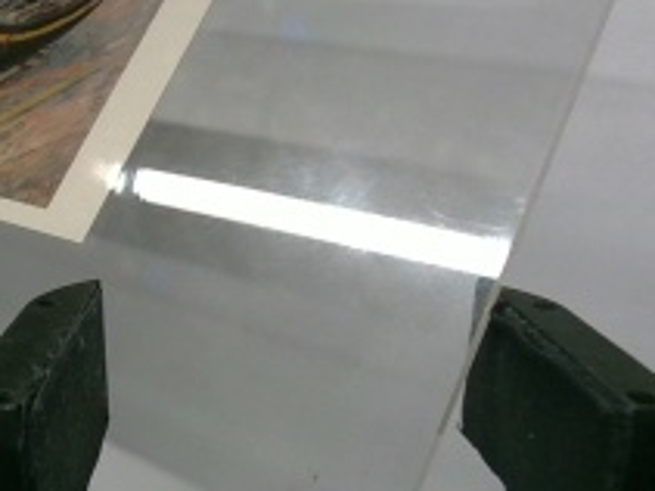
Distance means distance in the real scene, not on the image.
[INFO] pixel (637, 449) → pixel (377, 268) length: 0.123 meters
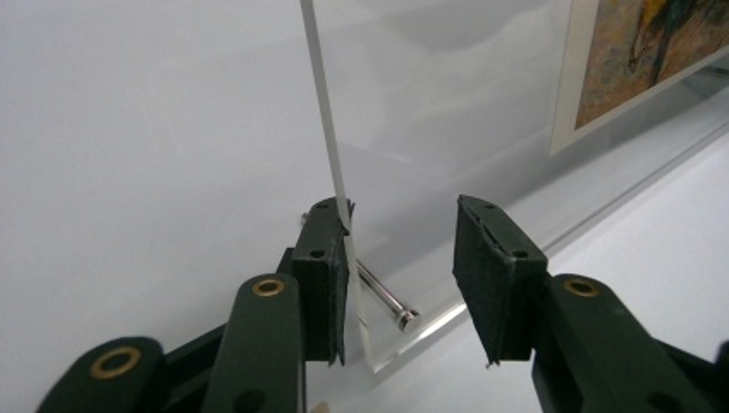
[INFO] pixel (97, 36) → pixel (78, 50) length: 0.017 meters
